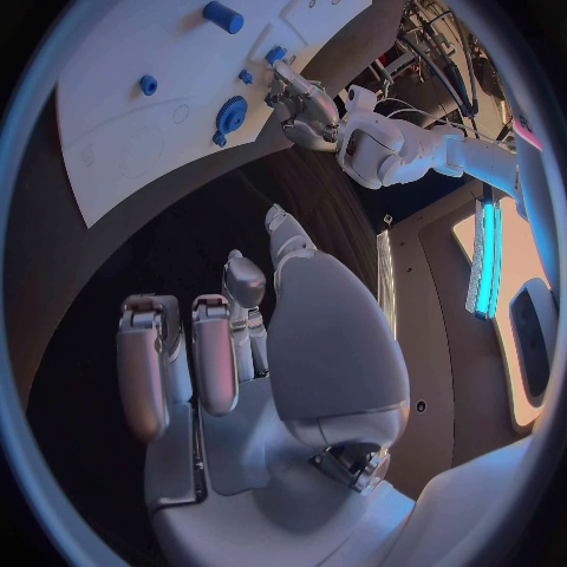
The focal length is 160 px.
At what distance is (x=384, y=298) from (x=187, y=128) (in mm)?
2012

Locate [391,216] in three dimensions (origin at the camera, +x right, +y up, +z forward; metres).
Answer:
(1.997, 0.944, 2.325)

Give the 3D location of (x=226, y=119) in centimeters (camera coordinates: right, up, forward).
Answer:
(-8.6, 21.1, 19.6)

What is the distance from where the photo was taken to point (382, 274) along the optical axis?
1845 millimetres

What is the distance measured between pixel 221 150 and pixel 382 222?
294.5 centimetres

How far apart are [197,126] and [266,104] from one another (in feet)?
0.548

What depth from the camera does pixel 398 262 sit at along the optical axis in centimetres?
181.4

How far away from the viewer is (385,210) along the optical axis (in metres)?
2.310

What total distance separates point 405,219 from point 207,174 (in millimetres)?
3197

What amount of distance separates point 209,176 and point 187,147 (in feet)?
0.538

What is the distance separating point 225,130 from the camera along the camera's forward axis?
214mm

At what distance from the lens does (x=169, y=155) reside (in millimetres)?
171

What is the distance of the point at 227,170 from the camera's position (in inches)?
15.75

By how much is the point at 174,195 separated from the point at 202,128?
135mm

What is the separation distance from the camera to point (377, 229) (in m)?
2.472

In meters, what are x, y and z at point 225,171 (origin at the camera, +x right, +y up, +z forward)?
(-0.156, 0.254, 0.397)

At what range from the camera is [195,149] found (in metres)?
0.212

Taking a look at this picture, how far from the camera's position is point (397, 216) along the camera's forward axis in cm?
229.4
